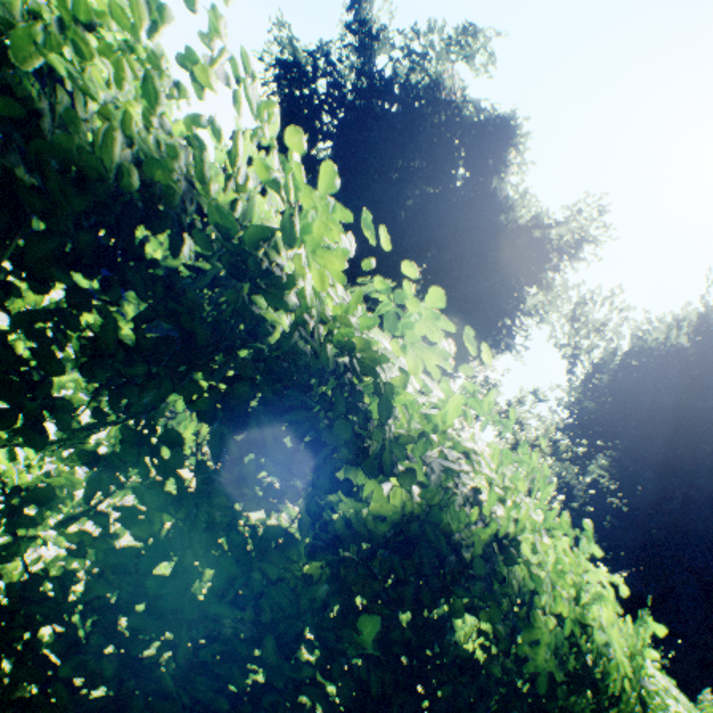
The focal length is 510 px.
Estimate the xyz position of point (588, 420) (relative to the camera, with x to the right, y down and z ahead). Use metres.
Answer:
(13.72, 3.87, 29.61)

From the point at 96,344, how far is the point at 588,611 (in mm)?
2256

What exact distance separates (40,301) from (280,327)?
86 cm

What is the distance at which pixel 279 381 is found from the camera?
1.07 m

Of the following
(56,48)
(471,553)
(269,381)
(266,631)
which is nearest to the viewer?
(56,48)

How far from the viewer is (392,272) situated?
122ft

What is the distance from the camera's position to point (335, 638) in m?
1.02

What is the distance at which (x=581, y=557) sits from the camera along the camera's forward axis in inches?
109

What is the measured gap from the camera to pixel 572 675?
1769 mm

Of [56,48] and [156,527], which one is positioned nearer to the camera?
[56,48]

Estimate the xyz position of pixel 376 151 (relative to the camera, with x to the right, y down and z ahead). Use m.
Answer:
(1.39, -13.71, 35.94)

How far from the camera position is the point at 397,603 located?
1.42m

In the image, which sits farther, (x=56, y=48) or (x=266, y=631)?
(x=266, y=631)

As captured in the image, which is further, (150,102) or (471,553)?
(471,553)

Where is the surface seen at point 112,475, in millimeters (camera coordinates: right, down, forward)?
(-587, 288, 1217)

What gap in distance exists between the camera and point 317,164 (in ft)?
124

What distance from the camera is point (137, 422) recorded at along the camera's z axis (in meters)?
1.22

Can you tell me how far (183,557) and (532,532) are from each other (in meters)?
1.22

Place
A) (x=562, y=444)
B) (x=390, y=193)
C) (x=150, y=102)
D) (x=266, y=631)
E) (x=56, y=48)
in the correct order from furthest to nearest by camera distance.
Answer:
1. (x=562, y=444)
2. (x=390, y=193)
3. (x=266, y=631)
4. (x=150, y=102)
5. (x=56, y=48)

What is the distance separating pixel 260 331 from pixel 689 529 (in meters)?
23.4

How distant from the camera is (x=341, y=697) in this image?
137 cm

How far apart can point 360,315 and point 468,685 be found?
45.0 inches

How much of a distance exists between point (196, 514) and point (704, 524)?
23589 mm
